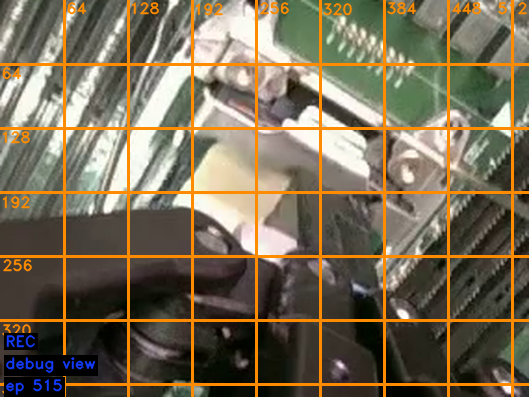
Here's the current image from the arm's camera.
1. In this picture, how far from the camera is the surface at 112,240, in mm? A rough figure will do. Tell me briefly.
99 mm or so.
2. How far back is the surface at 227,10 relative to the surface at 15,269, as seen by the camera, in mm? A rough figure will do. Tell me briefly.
84 mm behind.
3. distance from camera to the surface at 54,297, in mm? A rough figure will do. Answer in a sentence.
The depth is 84 mm.
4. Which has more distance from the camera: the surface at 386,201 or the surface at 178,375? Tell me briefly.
The surface at 386,201, by depth.
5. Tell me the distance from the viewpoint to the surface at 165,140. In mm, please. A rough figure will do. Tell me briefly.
Somewhere near 179 mm.
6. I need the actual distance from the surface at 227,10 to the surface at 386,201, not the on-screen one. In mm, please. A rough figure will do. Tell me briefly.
Roughly 57 mm in a straight line.
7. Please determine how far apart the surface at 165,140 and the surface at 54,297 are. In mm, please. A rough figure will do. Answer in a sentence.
I'd say 98 mm.
